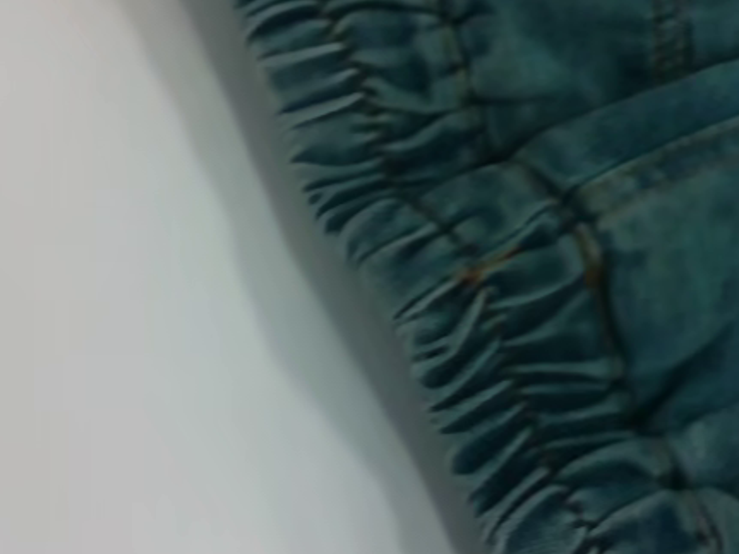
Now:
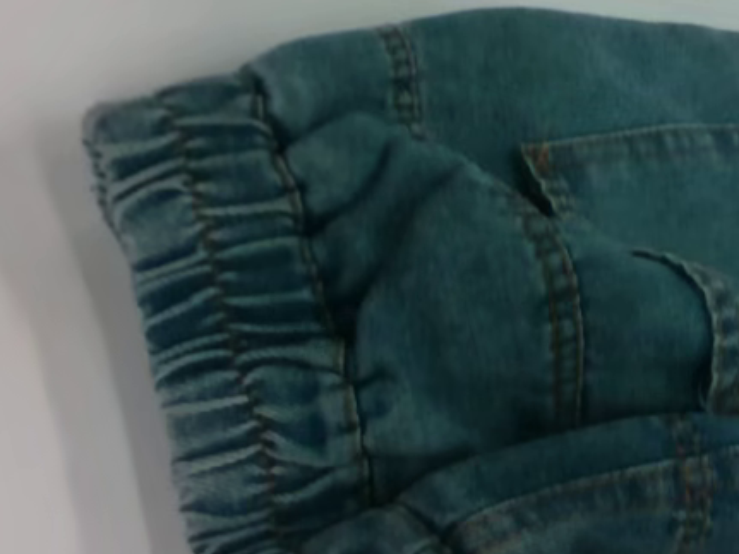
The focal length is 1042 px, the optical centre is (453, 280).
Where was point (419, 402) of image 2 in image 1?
[519, 39]
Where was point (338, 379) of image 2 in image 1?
[434, 19]
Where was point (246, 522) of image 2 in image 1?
[357, 171]
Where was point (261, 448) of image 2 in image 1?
[363, 96]
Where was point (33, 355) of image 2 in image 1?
[114, 25]
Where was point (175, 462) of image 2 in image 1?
[279, 114]
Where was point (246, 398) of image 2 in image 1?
[340, 46]
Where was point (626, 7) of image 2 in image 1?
out of view
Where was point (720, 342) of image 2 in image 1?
out of view
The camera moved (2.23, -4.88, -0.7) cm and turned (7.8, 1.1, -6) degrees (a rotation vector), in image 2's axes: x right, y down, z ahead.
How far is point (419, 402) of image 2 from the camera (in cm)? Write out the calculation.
Same point in image 1: (519, 39)
Lens distortion: small
With the camera's turn undone = (519, 39) rotated by (-7.8, -1.1, 6) degrees = (515, 192)
Disparity in y = 192 − 402 = -210 px
Pixels from centre = 192 − 280 = -88 px
Depth = (focal length × move down − pixels from centre × move ahead) / disparity = (1042 × (-4.88) − (-88) × (-0.7)) / (-210) = (-5084.96 − 61.6) / (-210) = -5146.56 / (-210) = 24.5 cm
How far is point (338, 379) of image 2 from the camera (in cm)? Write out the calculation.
Same point in image 1: (434, 19)
Lens distortion: small
With the camera's turn undone = (434, 19) rotated by (-7.8, -1.1, 6) degrees = (434, 164)
Disparity in y = 164 − 379 = -215 px
Pixels from centre = 164 − 280 = -116 px
Depth = (focal length × move down − pixels from centre × move ahead) / disparity = (1042 × (-4.88) − (-116) × (-0.7)) / (-215) = (-5084.96 − 81.2) / (-215) = -5166.16 / (-215) = 24.0 cm
